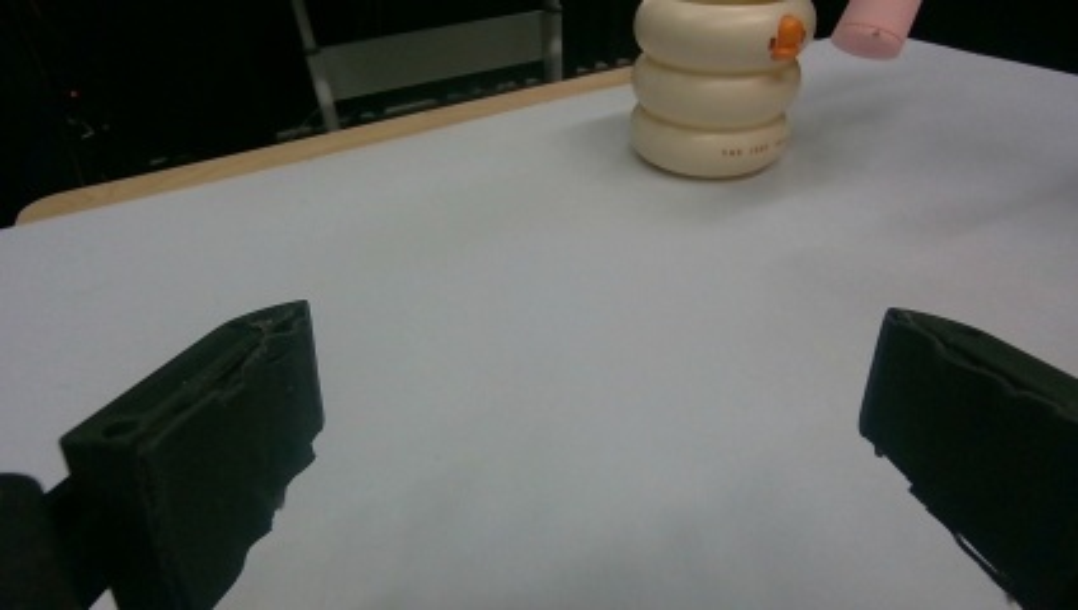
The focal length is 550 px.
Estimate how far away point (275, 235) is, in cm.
32.0
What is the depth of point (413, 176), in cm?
37.2
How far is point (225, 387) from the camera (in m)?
0.064
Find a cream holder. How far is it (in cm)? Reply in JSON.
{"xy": [715, 69], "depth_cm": 30.7}
